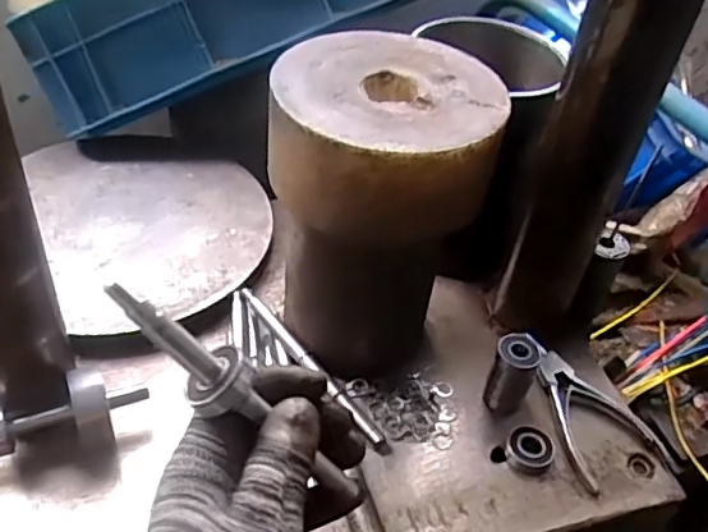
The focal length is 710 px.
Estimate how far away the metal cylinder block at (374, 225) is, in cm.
51.1
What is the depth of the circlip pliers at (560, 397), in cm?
53.7
